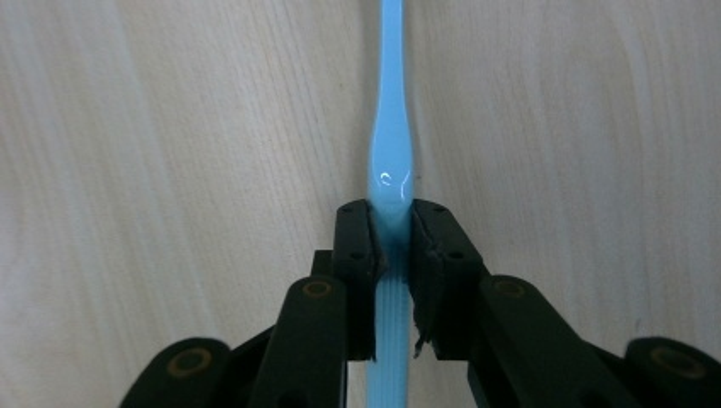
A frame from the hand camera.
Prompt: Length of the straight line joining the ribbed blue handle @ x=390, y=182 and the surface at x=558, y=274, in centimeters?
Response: ~6.3 centimeters.

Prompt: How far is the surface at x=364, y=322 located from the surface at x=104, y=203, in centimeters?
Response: ~9.4 centimeters.

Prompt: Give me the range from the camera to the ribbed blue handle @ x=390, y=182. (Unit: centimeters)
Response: ~9.1 centimeters.

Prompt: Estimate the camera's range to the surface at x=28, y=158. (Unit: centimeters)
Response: ~11.5 centimeters.

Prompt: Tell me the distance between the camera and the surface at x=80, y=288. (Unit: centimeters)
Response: ~11.9 centimeters.

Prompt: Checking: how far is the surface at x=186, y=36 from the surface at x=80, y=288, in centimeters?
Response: ~8.7 centimeters.

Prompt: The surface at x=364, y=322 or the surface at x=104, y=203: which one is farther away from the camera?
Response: The surface at x=104, y=203.

